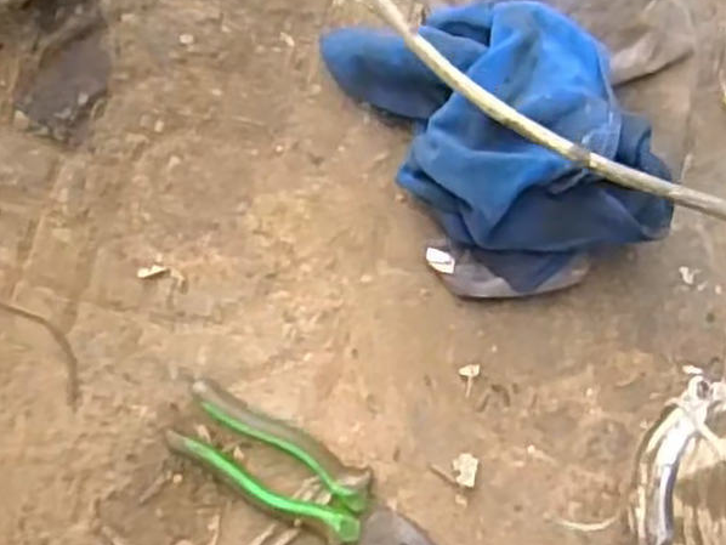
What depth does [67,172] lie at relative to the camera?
635mm

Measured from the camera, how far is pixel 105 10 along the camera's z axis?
63.8 centimetres

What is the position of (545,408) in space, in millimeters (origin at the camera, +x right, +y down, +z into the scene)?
(122, 89, 642)

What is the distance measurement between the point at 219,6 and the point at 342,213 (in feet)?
0.52

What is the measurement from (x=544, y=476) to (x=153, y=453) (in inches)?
9.87

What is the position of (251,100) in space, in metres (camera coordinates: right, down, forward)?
(-0.072, -0.114, 0.639)

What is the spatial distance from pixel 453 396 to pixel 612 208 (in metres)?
0.17

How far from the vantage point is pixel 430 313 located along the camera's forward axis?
64.3 centimetres

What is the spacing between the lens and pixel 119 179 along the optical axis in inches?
25.05

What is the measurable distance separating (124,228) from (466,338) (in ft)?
0.76

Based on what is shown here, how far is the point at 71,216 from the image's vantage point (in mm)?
637

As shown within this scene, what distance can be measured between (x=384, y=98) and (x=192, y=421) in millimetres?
239

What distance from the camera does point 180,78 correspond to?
637 millimetres

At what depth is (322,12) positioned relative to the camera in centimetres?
64.0

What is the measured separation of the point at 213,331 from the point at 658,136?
319 mm

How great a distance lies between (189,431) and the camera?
0.64 metres

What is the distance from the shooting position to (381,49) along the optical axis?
58.8 cm

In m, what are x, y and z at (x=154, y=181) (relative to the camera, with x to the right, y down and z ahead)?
(-0.132, -0.060, 0.636)
